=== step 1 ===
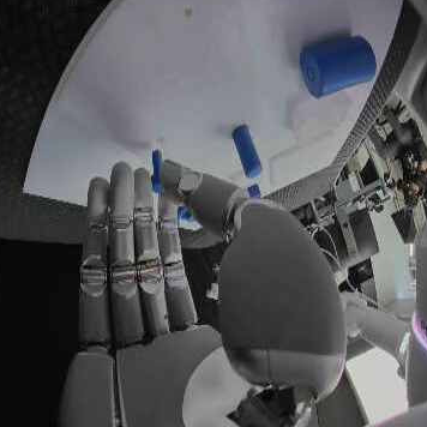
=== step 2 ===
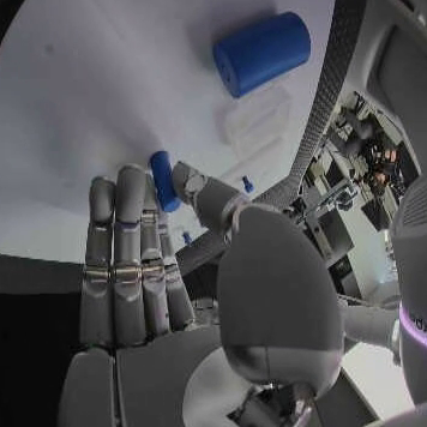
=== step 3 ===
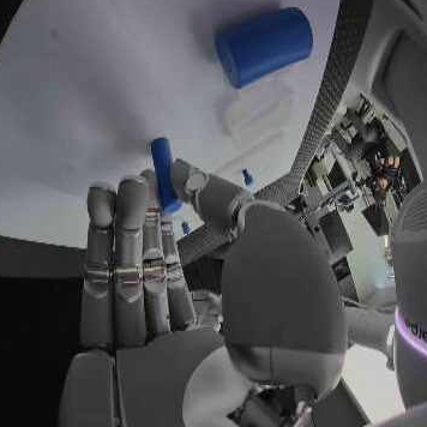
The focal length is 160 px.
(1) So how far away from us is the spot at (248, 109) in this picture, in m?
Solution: 0.157
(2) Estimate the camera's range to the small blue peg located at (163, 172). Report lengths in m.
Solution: 0.112
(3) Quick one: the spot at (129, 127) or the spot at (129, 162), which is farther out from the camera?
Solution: spot at (129, 162)
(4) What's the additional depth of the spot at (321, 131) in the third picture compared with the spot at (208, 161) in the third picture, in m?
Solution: 0.079
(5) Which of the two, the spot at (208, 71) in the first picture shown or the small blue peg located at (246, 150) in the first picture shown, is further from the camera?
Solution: small blue peg located at (246, 150) in the first picture shown
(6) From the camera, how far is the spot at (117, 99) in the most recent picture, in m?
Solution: 0.084
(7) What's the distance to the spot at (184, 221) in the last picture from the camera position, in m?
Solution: 0.312
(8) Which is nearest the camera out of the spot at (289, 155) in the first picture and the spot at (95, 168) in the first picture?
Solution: spot at (95, 168) in the first picture
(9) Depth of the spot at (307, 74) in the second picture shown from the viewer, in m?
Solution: 0.143
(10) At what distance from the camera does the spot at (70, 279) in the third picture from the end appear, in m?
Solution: 0.226
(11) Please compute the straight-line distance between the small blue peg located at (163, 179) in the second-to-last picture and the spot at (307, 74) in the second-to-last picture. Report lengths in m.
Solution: 0.180
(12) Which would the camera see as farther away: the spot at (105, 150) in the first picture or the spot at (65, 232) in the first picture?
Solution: spot at (65, 232) in the first picture
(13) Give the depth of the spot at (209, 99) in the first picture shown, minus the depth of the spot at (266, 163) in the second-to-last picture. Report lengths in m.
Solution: -0.136
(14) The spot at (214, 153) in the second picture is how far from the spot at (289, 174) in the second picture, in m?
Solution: 0.274
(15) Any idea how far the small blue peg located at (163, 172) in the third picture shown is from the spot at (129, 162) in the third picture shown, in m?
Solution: 0.044
